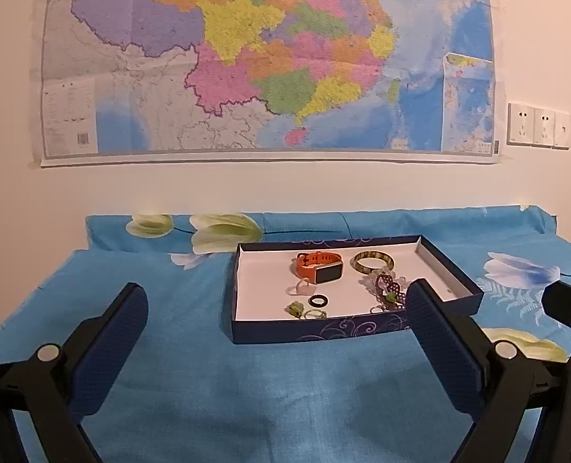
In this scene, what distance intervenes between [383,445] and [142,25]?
0.64m

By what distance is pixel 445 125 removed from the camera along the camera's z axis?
0.53 metres

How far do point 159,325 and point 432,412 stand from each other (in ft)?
0.96

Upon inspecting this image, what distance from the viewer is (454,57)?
476 mm

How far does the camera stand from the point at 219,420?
227 millimetres

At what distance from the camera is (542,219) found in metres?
0.59

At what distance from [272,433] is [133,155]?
0.48 m

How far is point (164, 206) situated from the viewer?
1.790ft

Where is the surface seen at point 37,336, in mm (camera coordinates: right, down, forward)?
(-276, 130, 271)

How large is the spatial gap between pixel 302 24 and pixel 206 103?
207 mm

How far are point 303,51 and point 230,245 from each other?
350 millimetres

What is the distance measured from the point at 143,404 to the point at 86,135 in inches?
18.80

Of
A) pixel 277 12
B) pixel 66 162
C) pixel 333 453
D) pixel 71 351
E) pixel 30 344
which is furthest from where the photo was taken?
pixel 66 162

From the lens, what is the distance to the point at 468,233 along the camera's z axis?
57.4 cm

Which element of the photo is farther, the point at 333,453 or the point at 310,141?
the point at 310,141

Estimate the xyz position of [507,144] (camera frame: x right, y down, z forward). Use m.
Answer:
(0.476, -0.168, 0.547)

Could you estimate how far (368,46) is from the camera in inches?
18.18

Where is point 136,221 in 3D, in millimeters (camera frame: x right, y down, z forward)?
(-265, -13, 531)

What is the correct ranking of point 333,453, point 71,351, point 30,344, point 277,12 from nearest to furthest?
point 71,351 → point 333,453 → point 30,344 → point 277,12

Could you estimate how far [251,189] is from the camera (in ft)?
1.79

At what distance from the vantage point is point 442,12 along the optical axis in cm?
44.0

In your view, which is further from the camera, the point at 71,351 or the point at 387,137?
the point at 387,137

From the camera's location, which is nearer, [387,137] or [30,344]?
[30,344]
